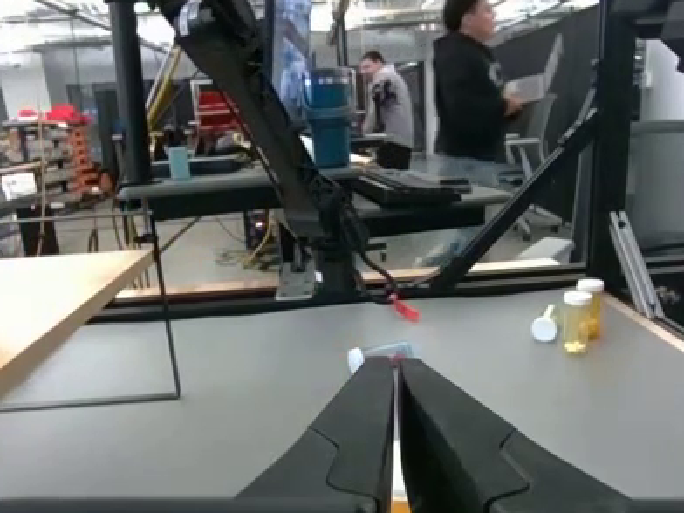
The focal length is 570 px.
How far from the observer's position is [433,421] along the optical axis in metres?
0.08

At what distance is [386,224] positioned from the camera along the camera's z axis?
2.478 ft

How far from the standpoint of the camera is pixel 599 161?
722 mm

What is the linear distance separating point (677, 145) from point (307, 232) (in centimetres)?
141.0

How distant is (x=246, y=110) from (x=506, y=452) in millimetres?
597

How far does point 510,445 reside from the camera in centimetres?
6.9

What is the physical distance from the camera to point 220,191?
62.1 cm

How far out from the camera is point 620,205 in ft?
2.41

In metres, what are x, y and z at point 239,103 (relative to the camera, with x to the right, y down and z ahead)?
(-0.109, -0.163, 0.613)

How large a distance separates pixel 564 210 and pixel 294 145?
42.0 cm

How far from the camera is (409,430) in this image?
87mm

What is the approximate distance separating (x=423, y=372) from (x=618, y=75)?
2.333 ft

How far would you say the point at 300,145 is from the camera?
26.94 inches

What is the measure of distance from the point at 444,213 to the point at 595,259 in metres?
0.22

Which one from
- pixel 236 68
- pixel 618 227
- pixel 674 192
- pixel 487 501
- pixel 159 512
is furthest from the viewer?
pixel 674 192

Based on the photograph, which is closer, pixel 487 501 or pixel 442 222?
pixel 487 501

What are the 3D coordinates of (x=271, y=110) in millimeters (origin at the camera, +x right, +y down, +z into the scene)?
(-79, -162, 640)

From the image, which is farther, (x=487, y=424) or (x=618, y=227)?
(x=618, y=227)

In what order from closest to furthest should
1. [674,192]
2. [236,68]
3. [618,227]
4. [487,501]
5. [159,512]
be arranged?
[159,512] → [487,501] → [236,68] → [618,227] → [674,192]

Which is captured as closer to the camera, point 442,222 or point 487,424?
point 487,424

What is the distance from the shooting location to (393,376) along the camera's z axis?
0.10 m

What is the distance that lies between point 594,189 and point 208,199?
489mm

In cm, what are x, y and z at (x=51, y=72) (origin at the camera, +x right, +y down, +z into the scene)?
(-188.7, -119.3, 370.8)
